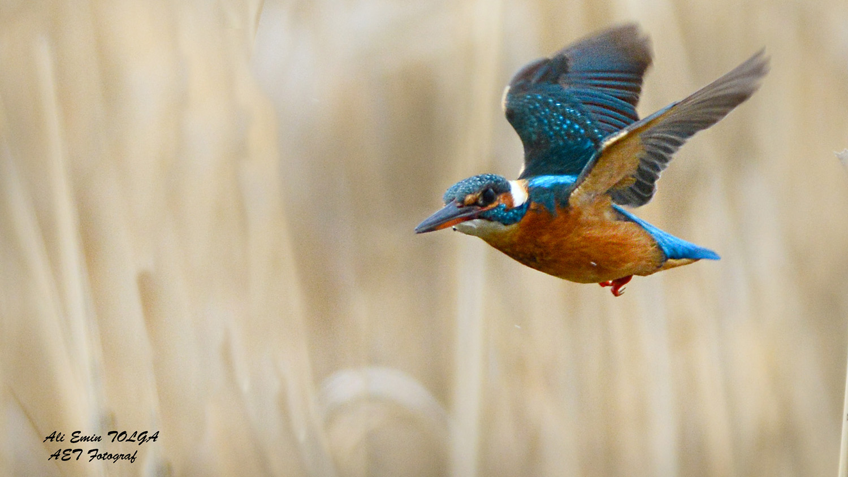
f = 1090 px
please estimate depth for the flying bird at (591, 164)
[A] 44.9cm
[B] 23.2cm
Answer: A
